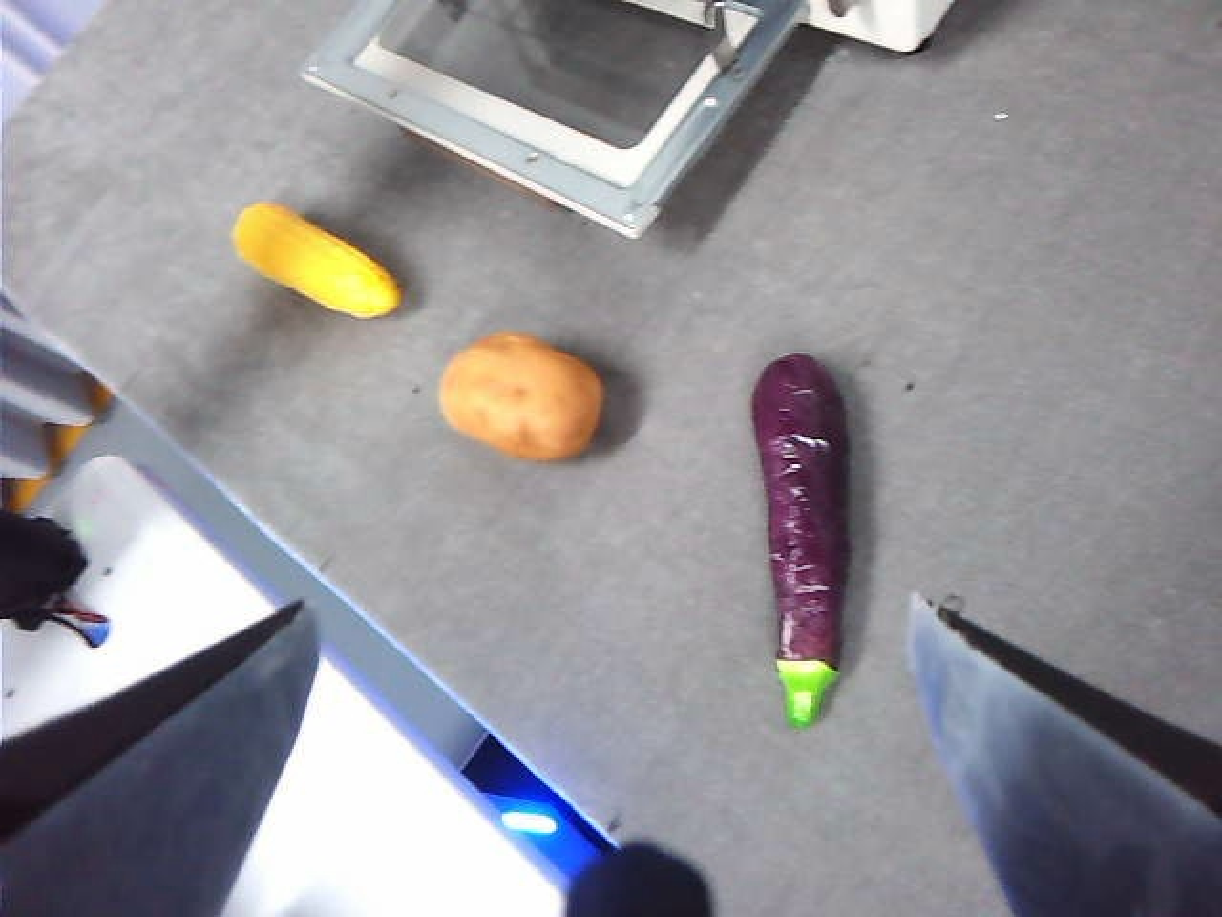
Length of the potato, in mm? 87 mm
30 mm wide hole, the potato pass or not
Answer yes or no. no
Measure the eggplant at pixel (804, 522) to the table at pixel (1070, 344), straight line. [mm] 154 mm
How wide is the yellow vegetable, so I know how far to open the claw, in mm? 44 mm
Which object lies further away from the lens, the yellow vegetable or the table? the yellow vegetable
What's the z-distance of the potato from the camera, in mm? 427 mm
